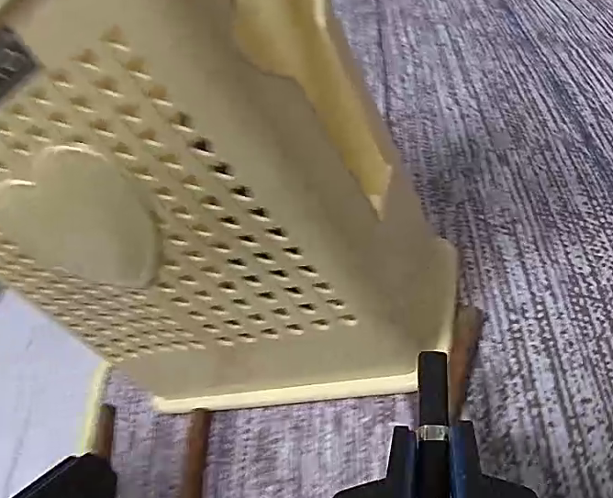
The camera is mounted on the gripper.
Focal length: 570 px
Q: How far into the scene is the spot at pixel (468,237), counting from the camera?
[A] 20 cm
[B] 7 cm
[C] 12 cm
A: [A]
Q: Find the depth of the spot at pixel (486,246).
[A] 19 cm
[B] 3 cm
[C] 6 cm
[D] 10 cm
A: [A]
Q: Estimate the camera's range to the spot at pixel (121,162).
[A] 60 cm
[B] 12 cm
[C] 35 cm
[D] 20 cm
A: [B]
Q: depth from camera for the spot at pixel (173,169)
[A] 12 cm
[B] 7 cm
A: [A]
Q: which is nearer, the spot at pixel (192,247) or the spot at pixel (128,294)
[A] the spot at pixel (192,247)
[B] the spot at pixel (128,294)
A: [A]
